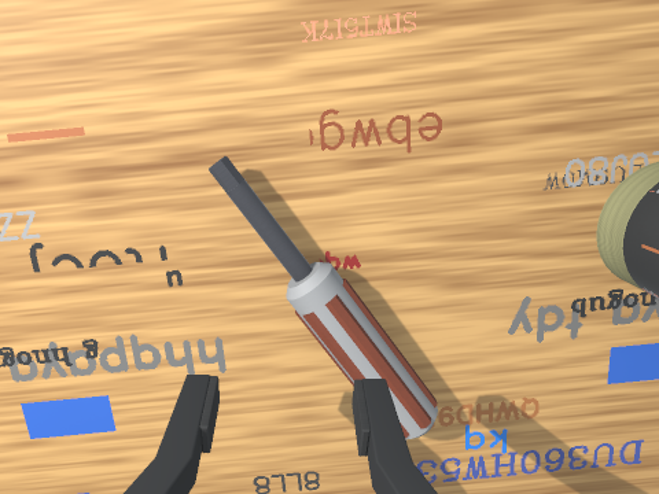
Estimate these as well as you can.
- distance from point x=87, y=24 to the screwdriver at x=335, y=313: 126 mm
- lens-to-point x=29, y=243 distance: 173 mm
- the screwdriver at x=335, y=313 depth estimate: 169 mm
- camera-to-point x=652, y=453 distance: 225 mm
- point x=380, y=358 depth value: 176 mm
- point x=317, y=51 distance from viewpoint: 166 mm
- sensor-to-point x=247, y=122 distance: 170 mm
